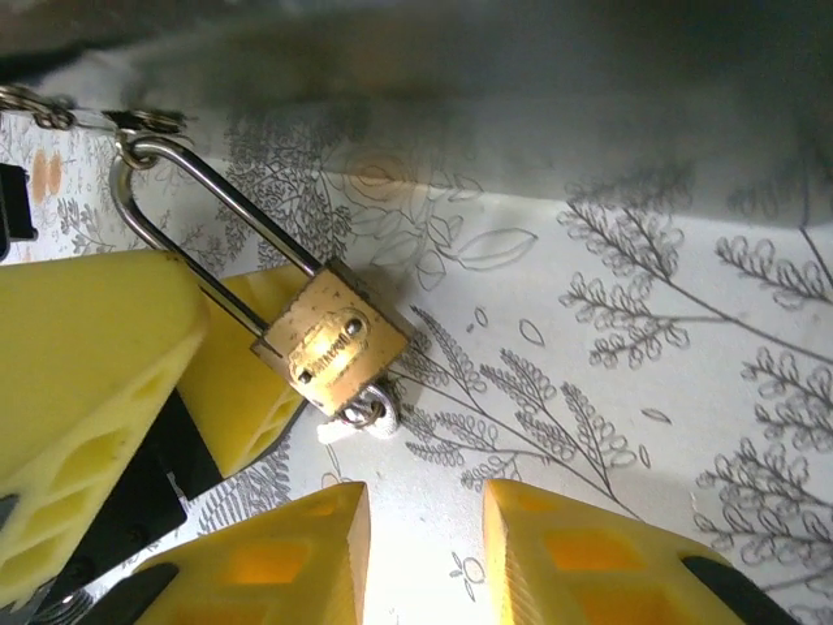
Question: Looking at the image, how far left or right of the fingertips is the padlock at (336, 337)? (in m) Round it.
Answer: 0.02m to the left

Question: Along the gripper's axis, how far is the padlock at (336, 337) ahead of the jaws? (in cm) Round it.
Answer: 3cm

